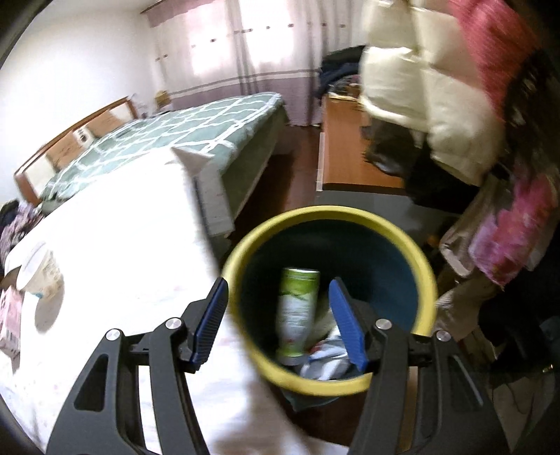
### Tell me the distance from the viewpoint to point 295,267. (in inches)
12.8 in.

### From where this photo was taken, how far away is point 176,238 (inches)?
8.6 in.

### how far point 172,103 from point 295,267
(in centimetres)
360.0 cm.

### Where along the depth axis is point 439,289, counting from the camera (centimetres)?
42.8 cm.

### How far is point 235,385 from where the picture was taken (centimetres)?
11.2 cm.

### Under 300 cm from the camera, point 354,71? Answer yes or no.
Yes.

